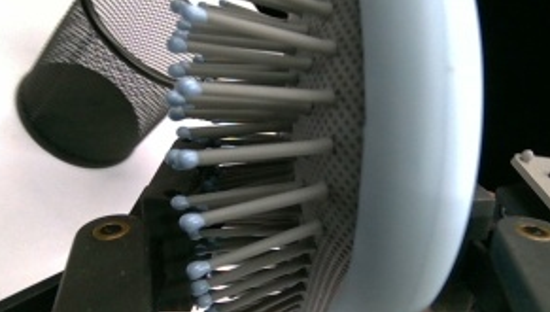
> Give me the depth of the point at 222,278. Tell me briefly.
Looking through the camera, the point at 222,278 is about 81 millimetres away.
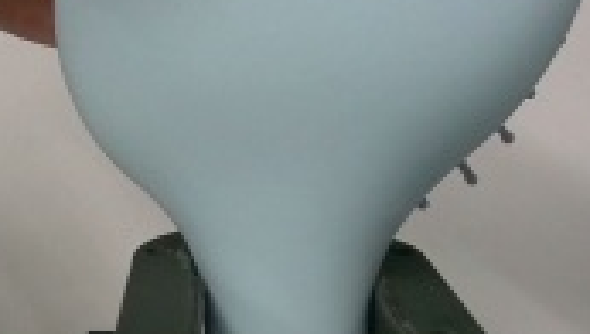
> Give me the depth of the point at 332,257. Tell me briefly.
Looking through the camera, the point at 332,257 is about 88 millimetres away.
